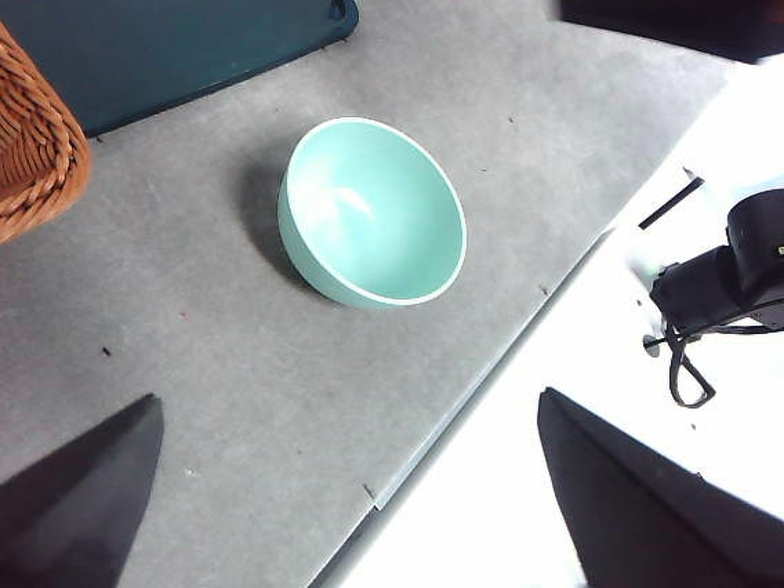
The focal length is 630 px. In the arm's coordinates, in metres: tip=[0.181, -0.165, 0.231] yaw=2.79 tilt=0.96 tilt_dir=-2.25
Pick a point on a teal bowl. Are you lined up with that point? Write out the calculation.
Teal bowl: at (371, 218)
Going straight down, the gripper lands at: (160, 537)
Error right in the picture ≈ 0.107 m
Error up in the picture ≈ 0.201 m
Picture right, in the arm's axes = (cos(yaw), sin(yaw)) = (cos(2.79), sin(2.79)) = (-0.939, 0.344)
Picture up, in the arm's axes = (-sin(yaw), cos(yaw)) = (-0.344, -0.939)
Move = error right · picture right + error up · picture up = 0.107 · (-0.939, 0.344) + 0.201 · (-0.344, -0.939) = (-0.170, -0.152) m
Target = tip + move = (0.181, -0.165) + (-0.170, -0.152) = (0.011, -0.317) m
Length of the move = √((-0.170)² + (-0.152)²) = 0.228 m
Lined up (within 0.02 m)? 0.228 ≥ 0.02, so no
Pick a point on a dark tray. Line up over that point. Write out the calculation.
Dark tray: at (138, 18)
Going straight down, the gripper lands at: (160, 537)
Error right in the picture ≈ -0.063 m
Error up in the picture ≈ 0.293 m
Picture right, in the arm's axes = (cos(yaw), sin(yaw)) = (cos(2.79), sin(2.79)) = (-0.939, 0.344)
Picture up, in the arm's axes = (-sin(yaw), cos(yaw)) = (-0.344, -0.939)
Move = error right · picture right + error up · picture up = -0.063 · (-0.939, 0.344) + 0.293 · (-0.344, -0.939) = (-0.042, -0.297) m
Target = tip + move = (0.181, -0.165) + (-0.042, -0.297) = (0.139, -0.462) m
Length of the move = √((-0.042)² + (-0.297)²) = 0.300 m
Lined up before moving (within 0.02 m)? 0.300 ≥ 0.02, so no
